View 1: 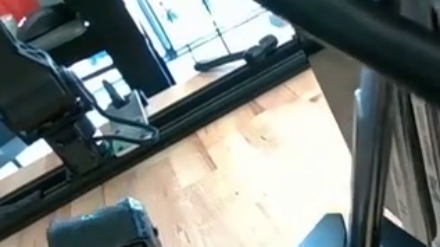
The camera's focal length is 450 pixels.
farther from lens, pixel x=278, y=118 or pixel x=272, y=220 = pixel x=278, y=118
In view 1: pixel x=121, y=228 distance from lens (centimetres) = 17.4
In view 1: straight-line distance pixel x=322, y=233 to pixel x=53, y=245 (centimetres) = 11.7
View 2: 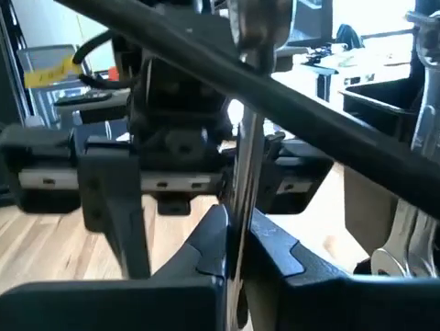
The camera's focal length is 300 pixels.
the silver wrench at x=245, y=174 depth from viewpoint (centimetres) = 8.0
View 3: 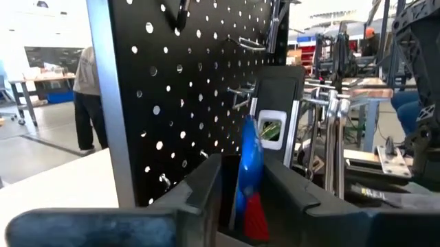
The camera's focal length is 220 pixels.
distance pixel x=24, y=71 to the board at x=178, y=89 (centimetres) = 601.4
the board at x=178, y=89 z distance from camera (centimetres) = 16.3
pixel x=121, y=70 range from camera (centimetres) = 10.9
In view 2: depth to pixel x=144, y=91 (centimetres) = 15.1
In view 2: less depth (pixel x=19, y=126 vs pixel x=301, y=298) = pixel x=301, y=298
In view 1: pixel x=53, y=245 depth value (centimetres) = 17.3
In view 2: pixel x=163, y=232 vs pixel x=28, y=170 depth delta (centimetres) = 30.6
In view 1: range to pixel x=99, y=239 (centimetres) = 17.3
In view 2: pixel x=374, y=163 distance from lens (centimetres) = 5.3
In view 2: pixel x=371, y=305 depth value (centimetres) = 3.7
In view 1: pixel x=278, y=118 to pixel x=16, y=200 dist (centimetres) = 35.9
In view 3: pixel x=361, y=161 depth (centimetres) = 58.3
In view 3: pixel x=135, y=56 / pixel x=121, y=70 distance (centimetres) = 1.4
